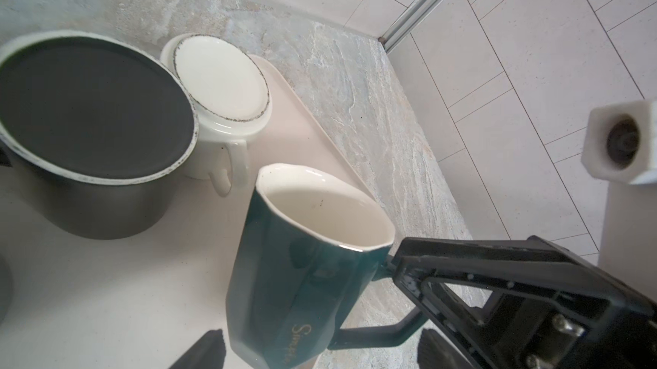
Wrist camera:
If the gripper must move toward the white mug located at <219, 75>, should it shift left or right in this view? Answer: Left
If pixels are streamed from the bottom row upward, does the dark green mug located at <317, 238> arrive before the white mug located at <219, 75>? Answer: Yes
